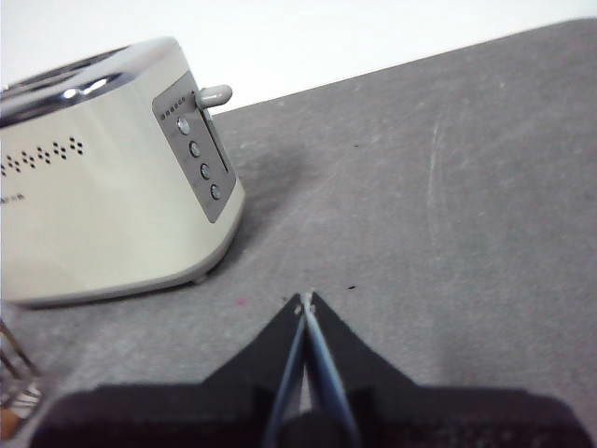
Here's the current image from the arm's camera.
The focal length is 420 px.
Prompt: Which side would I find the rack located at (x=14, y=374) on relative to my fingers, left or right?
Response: Left

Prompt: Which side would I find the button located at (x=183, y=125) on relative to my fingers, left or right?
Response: Left

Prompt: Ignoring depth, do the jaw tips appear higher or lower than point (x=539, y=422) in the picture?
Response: Higher

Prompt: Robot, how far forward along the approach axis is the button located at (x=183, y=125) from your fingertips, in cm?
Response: 23.8 centimetres

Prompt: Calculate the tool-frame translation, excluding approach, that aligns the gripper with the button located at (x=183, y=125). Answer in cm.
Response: Left by 9.8 centimetres and up by 2.3 centimetres

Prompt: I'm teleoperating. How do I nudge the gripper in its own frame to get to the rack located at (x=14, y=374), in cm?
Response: Left by 23.6 centimetres, down by 16.5 centimetres and forward by 16.8 centimetres

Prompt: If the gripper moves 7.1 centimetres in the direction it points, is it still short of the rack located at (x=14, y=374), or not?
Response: Yes

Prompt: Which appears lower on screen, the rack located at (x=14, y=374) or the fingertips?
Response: The rack located at (x=14, y=374)

